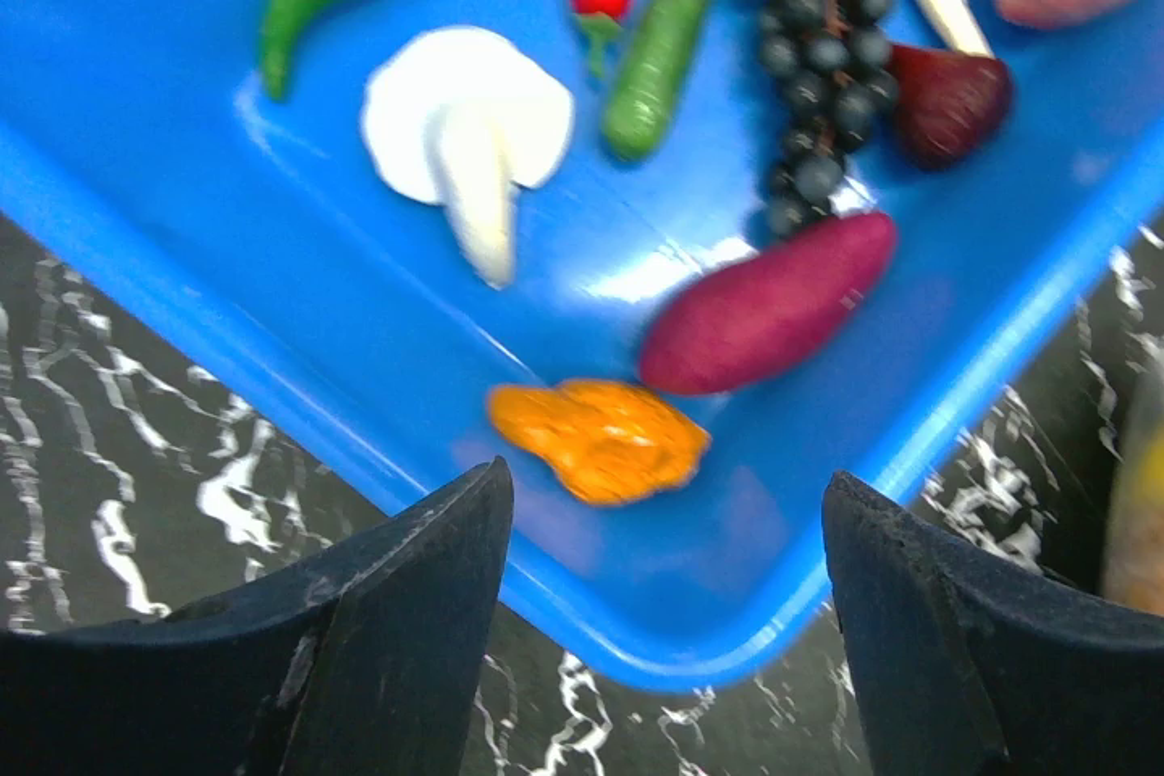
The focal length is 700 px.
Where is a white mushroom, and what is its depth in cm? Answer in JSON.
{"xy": [469, 113], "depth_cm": 26.9}
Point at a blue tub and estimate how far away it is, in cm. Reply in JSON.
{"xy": [198, 189], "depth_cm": 22.2}
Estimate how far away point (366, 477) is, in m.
0.185
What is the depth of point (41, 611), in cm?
30.3
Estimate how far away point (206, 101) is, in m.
0.268
